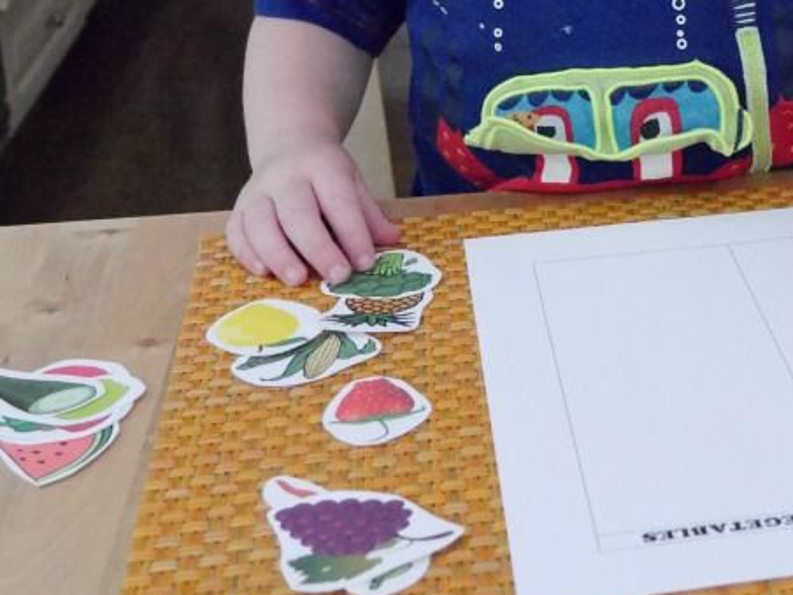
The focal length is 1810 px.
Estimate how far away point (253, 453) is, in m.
0.800
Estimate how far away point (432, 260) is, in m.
0.942
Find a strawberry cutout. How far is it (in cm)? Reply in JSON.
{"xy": [374, 411], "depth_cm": 81.8}
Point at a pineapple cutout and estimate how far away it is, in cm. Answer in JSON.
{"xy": [385, 293], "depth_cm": 91.3}
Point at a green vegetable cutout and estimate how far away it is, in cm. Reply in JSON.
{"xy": [307, 358], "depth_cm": 86.0}
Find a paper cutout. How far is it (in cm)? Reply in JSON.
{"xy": [351, 537], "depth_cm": 75.0}
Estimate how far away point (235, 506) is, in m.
0.772
